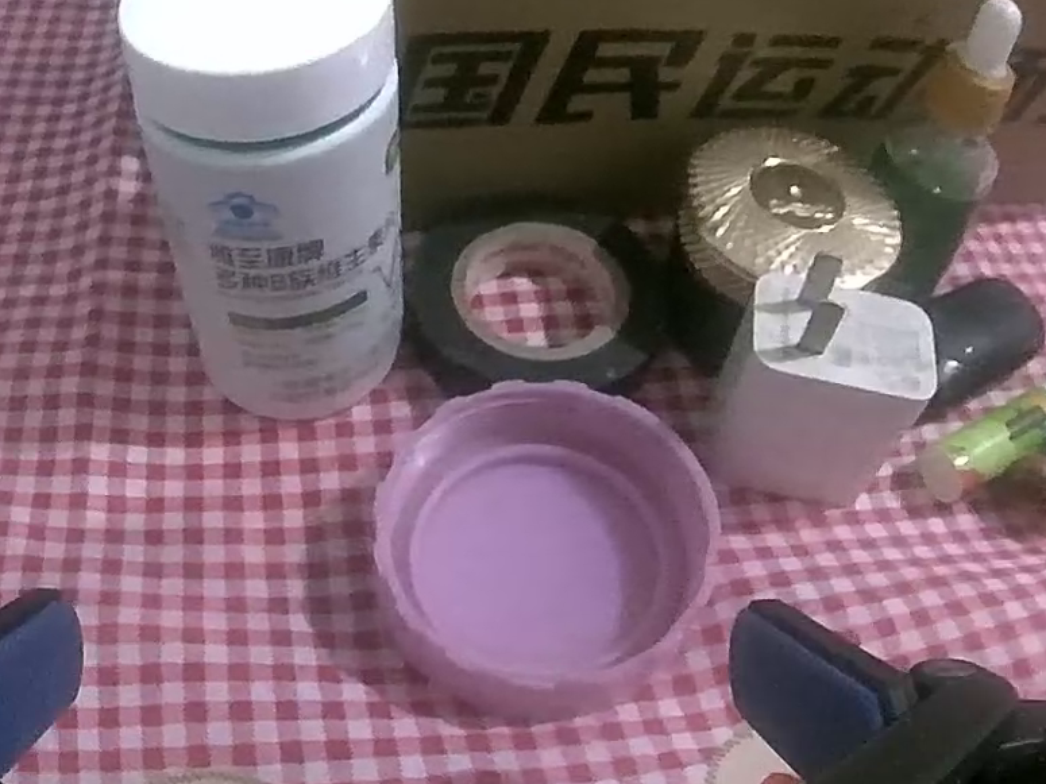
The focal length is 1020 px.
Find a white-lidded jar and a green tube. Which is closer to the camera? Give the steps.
White-lidded jar: pixel (255, 35), depth ≈ 16.1 cm
Green tube: pixel (983, 448), depth ≈ 22.0 cm
Depths: 16.1 < 22.0
Closer to the camera: white-lidded jar
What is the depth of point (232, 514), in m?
0.223
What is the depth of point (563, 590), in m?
0.209
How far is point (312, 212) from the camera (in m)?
0.182
